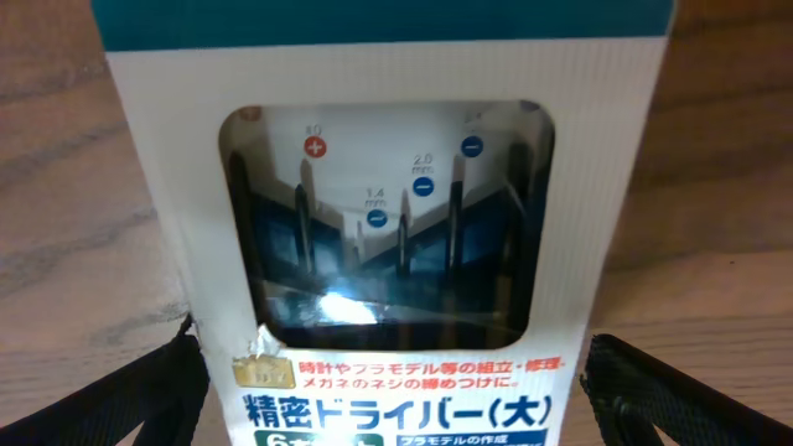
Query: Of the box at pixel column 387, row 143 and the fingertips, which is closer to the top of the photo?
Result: the box at pixel column 387, row 143
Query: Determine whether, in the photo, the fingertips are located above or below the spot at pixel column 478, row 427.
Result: above
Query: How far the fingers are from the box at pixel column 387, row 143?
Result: ~2.1in
